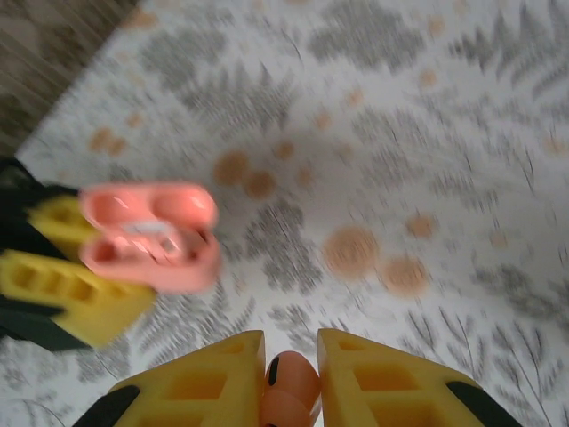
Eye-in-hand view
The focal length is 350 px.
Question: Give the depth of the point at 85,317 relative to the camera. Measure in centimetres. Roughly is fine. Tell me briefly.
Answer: From the lens, the point at 85,317 is about 15 centimetres away.

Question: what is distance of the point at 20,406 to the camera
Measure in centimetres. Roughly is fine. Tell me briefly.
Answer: The depth of the point at 20,406 is 32 centimetres.

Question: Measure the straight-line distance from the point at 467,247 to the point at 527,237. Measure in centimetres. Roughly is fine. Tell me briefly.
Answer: The 3D distance between the point at 467,247 and the point at 527,237 comes to 4 centimetres.

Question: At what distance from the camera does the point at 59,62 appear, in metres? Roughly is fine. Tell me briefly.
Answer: The point at 59,62 sits 0.56 metres from the camera.

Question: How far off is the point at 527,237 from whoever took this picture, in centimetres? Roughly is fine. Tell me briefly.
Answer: In this image, the depth of the point at 527,237 is roughly 22 centimetres.

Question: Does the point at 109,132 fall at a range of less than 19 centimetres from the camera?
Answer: No.

